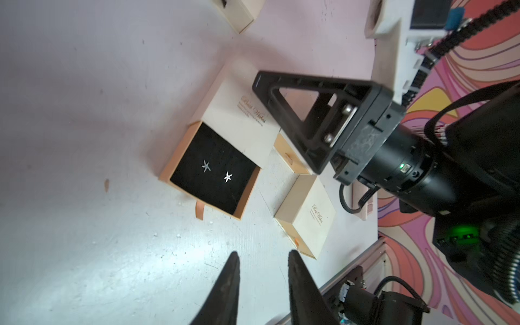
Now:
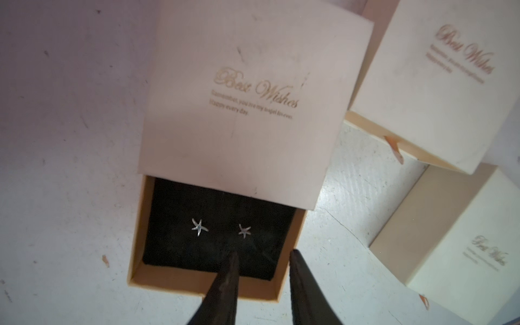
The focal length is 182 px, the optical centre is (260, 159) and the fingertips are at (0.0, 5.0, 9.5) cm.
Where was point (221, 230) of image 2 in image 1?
[216, 173]
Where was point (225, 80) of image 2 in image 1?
[244, 100]
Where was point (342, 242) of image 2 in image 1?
[262, 211]
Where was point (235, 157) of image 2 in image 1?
[240, 132]
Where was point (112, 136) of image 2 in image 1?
[159, 100]
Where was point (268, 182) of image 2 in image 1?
[249, 149]
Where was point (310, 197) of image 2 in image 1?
[263, 163]
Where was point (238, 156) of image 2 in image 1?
[241, 132]
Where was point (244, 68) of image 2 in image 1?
[251, 100]
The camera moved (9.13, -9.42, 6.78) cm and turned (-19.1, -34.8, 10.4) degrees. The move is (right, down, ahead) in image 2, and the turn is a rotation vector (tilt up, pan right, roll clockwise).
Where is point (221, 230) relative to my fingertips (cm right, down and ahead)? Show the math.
In image 1: (216, 173)
Lens distortion: small
With the camera's turn undone = (216, 173) rotated by (19.1, 34.8, -10.4) degrees = (329, 106)
Disparity in y = 106 - 230 = -124 px
Pixels from centre = 106 - 159 = -53 px
Depth = (focal length * move down - pixels from centre * move ahead) / disparity = (182 * (-9.42) - (-53) * 6.78) / (-124) = (-1714.44 - (-359.34)) / (-124) = -1355.1 / (-124) = 10.9 cm
Right of the camera: about -2.3 cm
Down from the camera: about 4.0 cm
Offset = (right, down, depth) - fingertips = (-2.3, 4.0, 10.9) - (0.0, 5.0, 9.5) = (-2.3, -1.0, 1.4) cm
If I closed now, would that point be between the fingertips? no
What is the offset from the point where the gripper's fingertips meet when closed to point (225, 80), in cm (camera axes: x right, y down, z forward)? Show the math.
In image 1: (244, 100)
Lens distortion: small
With the camera's turn undone = (244, 100) rotated by (19.1, 34.8, -10.4) degrees = (351, -2)
Disparity in x = 351 - 225 = 126 px
Pixels from centre = 351 - 260 = 91 px
Depth = (focal length * move right - pixels from centre * move ahead) / disparity = (182 * 9.13 - 91 * 6.78) / 126 = (1661.66 - 616.98) / 126 = 1044.68 / 126 = 8.3 cm
Right of the camera: about -1.6 cm
Down from the camera: about -3.4 cm
Offset = (right, down, depth) - fingertips = (-1.6, -3.4, 8.3) - (0.0, 5.0, 9.5) = (-1.6, -8.4, -1.2) cm
If I closed now, would that point be between the fingertips? no
